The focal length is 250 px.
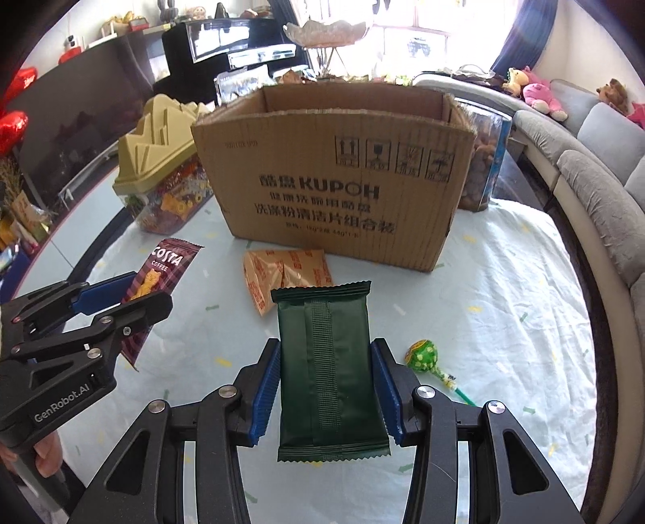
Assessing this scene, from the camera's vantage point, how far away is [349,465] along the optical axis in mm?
137

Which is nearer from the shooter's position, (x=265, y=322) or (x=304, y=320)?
(x=304, y=320)

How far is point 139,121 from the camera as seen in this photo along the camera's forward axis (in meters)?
0.226

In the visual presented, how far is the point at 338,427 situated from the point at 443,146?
165 millimetres

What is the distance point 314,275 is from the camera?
0.214 metres

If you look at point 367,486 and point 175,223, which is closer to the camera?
point 367,486

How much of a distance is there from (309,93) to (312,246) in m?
0.190

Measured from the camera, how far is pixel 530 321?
0.611 feet

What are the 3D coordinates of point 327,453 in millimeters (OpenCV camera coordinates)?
(1, 76, 88)

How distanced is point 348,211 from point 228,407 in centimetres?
17.2

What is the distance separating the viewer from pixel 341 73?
0.471 m

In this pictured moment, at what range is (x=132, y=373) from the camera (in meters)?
0.183

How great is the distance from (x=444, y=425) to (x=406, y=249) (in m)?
0.177

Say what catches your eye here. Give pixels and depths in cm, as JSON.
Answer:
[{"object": "pale cloth", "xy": [503, 282], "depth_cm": 21.8}, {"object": "dark green snack packet", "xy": [329, 370], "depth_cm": 10.2}, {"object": "open cardboard box", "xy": [343, 173], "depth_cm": 17.1}, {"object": "orange biscuit bag", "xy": [281, 277], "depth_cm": 20.2}, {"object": "green lollipop", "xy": [423, 356], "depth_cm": 16.3}]

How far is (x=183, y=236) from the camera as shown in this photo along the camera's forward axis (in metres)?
0.301

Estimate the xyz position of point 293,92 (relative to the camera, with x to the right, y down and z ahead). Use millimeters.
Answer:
(-40, -228, 243)

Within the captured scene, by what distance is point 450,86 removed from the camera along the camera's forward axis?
1.131 meters

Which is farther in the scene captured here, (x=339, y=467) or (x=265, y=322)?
(x=265, y=322)
